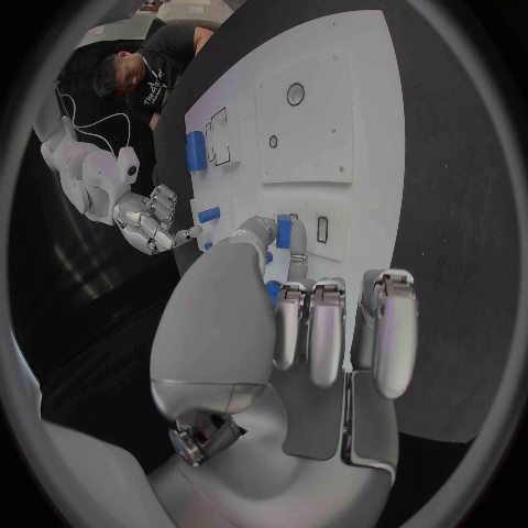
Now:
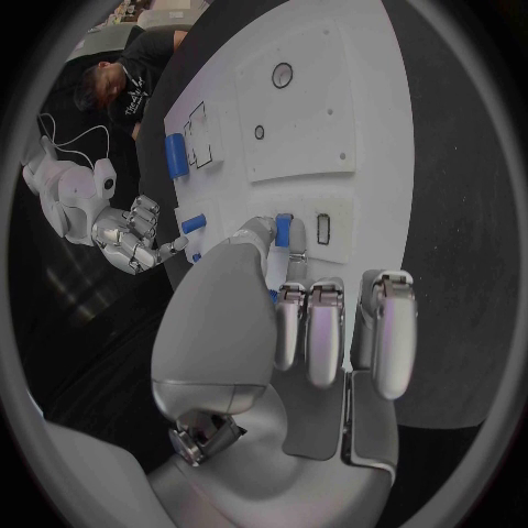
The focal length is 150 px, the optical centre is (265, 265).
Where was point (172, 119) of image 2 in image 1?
[193, 117]
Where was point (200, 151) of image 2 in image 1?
[219, 150]
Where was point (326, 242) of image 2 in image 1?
[324, 241]
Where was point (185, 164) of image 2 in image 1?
[204, 160]
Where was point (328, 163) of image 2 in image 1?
[329, 174]
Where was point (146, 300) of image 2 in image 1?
[152, 286]
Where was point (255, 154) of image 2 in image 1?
[268, 160]
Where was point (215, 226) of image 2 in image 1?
[227, 219]
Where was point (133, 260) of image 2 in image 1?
[151, 241]
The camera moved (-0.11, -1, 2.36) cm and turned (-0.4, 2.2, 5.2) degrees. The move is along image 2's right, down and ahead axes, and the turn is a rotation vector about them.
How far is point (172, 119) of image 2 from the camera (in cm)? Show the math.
In image 1: (193, 117)
Lens distortion: too large to triangulate
Depth by eye ~ 20.7 cm
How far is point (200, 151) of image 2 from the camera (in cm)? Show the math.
In image 1: (219, 150)
Lens distortion: too large to triangulate
Depth by eye ~ 16.9 cm
